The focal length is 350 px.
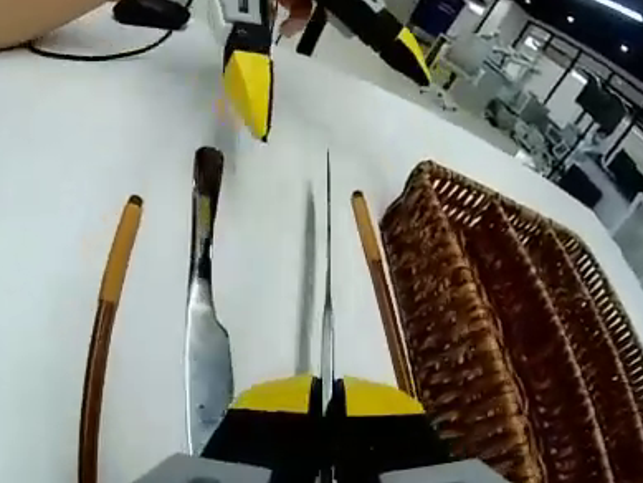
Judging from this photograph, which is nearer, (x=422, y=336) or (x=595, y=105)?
(x=422, y=336)

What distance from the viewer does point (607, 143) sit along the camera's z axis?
3.063 metres

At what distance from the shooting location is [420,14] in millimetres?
4297

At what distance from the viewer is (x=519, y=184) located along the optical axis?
48.6cm

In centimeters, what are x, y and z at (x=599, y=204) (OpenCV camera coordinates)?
(314.0, -36.4, 299.1)

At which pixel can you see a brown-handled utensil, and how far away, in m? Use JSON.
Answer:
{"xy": [381, 290], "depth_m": 0.199}

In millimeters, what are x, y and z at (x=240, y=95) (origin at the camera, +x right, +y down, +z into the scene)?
(-43, -77, 168)

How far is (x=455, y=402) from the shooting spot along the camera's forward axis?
0.137 m

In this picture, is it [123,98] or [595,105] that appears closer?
[123,98]

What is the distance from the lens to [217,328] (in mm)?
146

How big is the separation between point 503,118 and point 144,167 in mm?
5030

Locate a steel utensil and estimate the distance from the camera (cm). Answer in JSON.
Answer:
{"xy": [205, 331], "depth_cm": 14.3}

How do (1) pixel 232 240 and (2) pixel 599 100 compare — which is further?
(2) pixel 599 100

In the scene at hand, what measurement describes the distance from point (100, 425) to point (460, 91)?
4.532 metres

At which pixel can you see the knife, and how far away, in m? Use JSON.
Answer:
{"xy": [328, 267], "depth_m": 0.198}

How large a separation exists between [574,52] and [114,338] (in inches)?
226.16

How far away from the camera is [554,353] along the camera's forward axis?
0.170 meters

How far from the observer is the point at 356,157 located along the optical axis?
0.972 feet

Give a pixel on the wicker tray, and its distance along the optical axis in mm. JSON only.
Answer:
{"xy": [519, 348], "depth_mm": 196}

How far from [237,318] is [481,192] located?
19.9 cm

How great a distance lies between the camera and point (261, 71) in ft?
0.546
